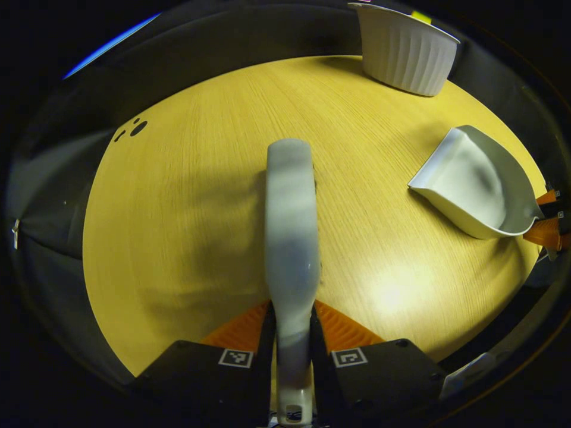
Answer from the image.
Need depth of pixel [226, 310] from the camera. That's 5.9 inches.
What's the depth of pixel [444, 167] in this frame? About 6.5 inches from the camera.
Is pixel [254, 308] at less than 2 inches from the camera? No.
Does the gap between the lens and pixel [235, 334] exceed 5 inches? No.
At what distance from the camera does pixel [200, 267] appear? Approximately 6.5 inches.
